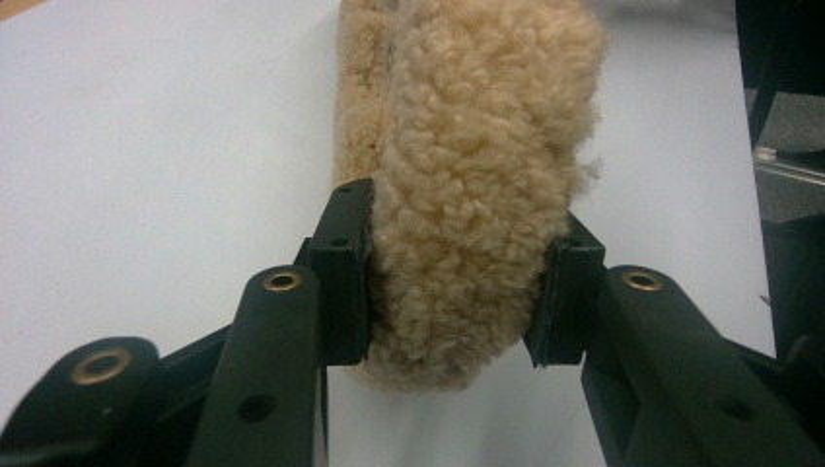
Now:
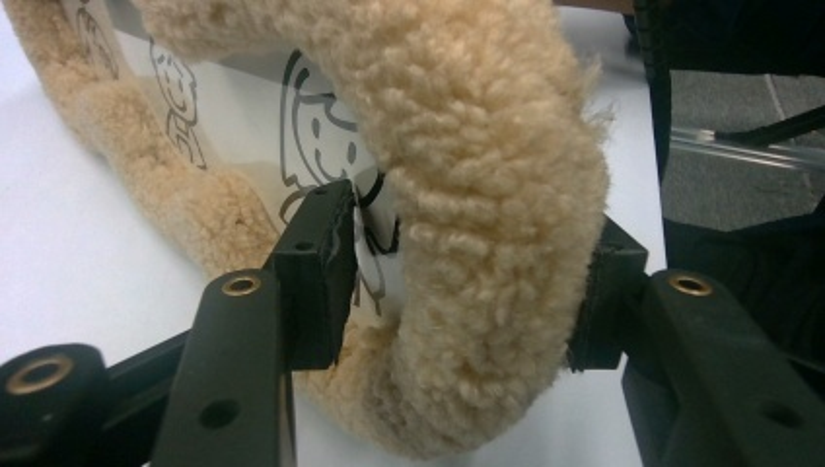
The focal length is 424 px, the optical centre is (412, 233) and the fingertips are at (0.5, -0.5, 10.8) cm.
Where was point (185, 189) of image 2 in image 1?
[356, 105]
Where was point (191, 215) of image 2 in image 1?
[345, 124]
